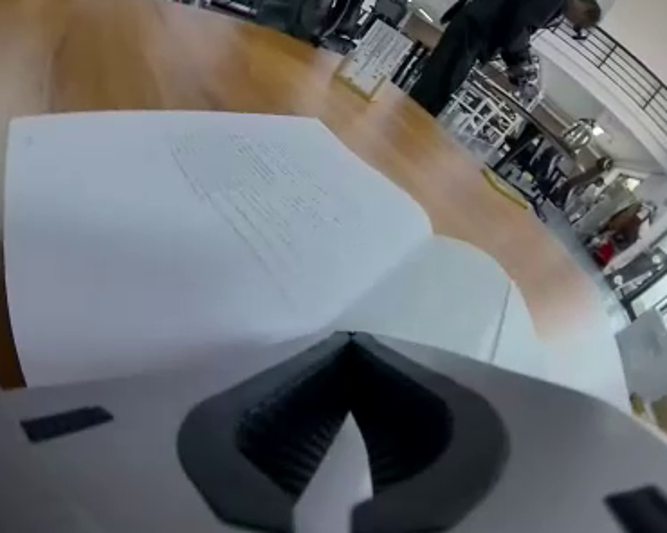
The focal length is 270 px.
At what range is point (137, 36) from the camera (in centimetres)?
20.4

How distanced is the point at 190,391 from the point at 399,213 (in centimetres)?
20.9

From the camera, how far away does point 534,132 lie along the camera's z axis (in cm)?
128.4

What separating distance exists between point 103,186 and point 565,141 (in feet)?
6.147

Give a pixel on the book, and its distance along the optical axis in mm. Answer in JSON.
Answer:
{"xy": [219, 225], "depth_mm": 144}

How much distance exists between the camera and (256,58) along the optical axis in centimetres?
31.9

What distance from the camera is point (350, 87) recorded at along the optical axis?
45.6 centimetres

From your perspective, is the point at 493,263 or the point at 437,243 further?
the point at 493,263

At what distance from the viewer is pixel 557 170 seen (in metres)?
2.163

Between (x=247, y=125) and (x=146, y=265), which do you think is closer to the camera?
(x=146, y=265)

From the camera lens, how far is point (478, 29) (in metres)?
0.898

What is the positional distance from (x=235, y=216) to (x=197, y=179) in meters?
0.036

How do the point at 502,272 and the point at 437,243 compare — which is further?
the point at 502,272

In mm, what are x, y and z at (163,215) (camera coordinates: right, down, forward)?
(-90, -23, 129)

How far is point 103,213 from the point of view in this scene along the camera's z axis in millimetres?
112

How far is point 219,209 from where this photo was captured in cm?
15.0

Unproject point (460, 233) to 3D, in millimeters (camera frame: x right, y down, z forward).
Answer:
(151, -35, 303)

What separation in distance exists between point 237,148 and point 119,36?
0.736ft
